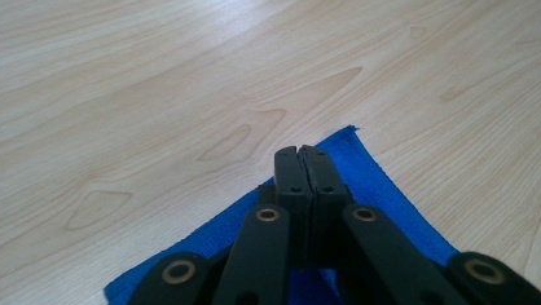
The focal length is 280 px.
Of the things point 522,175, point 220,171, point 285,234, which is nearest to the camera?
point 285,234

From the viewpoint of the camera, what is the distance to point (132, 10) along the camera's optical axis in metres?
0.20

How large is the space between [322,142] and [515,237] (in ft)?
0.41

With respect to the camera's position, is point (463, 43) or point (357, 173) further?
point (463, 43)

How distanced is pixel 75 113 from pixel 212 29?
0.10 metres

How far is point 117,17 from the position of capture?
191mm

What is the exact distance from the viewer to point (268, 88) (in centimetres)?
18.3

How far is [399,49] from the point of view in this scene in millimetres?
219

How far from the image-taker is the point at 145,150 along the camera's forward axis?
0.15m

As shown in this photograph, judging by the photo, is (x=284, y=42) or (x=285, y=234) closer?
(x=285, y=234)

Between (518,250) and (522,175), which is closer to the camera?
(518,250)

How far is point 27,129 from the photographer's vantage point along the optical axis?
148 millimetres

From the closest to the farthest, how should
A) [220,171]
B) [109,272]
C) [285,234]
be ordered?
[285,234] → [109,272] → [220,171]

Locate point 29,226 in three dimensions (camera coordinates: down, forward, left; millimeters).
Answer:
(34, 128, 111)

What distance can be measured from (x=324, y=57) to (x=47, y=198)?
0.610 ft

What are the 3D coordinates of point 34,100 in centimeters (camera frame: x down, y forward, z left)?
(-2.9, 15.6, 13.2)

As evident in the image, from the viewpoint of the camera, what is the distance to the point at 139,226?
13.5cm

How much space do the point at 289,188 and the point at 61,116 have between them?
0.14 metres

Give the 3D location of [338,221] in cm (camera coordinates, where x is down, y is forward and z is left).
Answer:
(1.9, 7.6, -1.8)

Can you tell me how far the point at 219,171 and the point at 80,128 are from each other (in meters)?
0.08

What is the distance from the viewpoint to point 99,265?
12.6 cm

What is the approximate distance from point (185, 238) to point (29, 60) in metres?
0.14

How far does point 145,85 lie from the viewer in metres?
0.17
